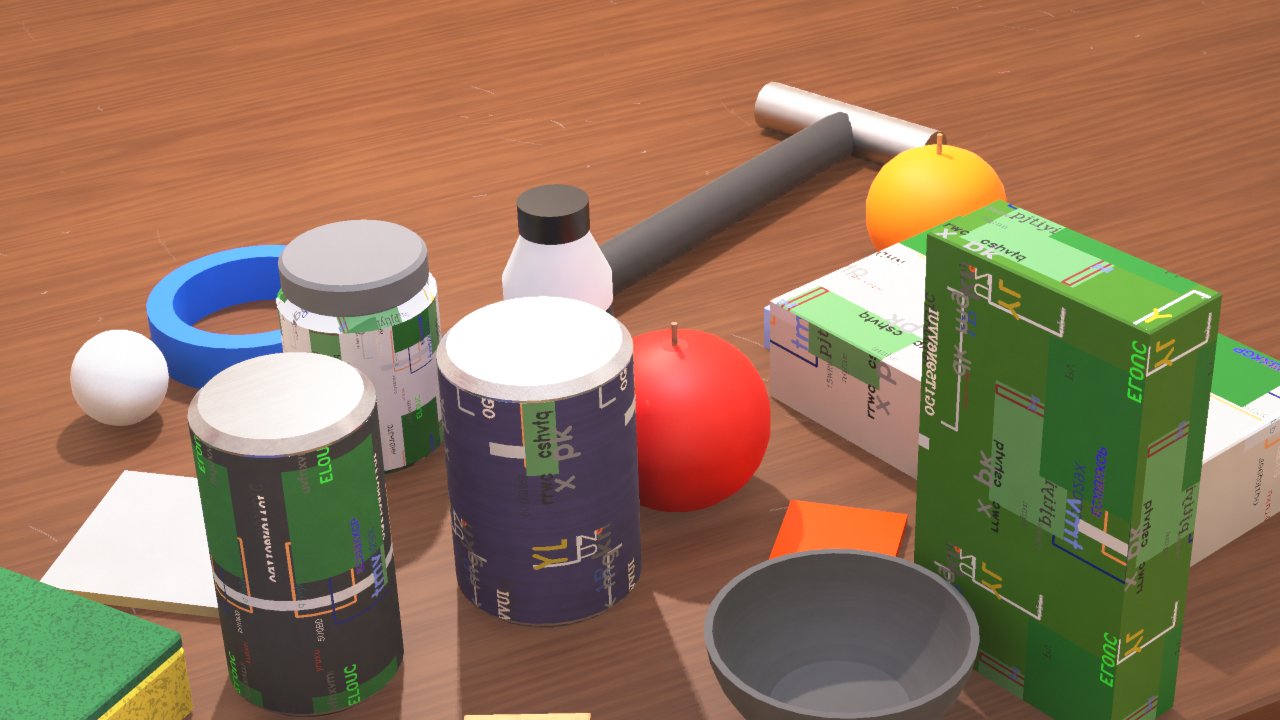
Prompt: Which has the larger depth value, the ball at (119, 377) or the box at (1063, 456)?
Response: the ball

Prompt: Check which of the point at (583, 479) and the point at (652, 65) is farther from the camera.
Response: the point at (652, 65)

Prompt: Check if the point at (198, 77) is closer to camera than the can at (541, 459).
Response: no

